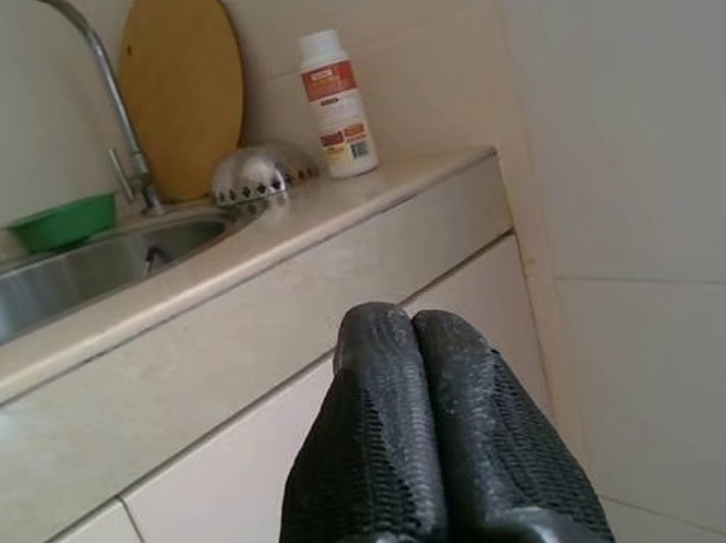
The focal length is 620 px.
**Please estimate how far the surface at (x=360, y=405) lies from the surface at (x=704, y=92).**
17.2 inches.

**does the camera sit more than 40 inches from the surface at (x=502, y=20)**
No.

**Need the farther of the surface at (x=127, y=382) and the surface at (x=228, y=87) from the camera.**
The surface at (x=228, y=87).

**Quick one: depth of the surface at (x=39, y=531)?**
11.7 inches.

**depth of the surface at (x=360, y=405)**
2.6 inches.

**Let me check the distance from the surface at (x=39, y=531) to the surface at (x=127, y=382).**
3.1 inches.

